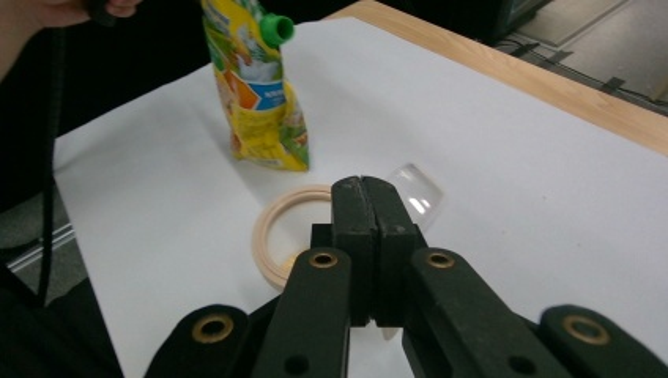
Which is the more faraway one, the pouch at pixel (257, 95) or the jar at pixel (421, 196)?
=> The jar
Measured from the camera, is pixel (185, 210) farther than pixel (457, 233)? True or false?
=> True
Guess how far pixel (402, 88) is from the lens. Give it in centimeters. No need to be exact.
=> ~45 centimeters
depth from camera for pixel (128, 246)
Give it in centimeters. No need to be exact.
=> ~35 centimeters
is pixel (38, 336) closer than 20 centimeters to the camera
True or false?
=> False
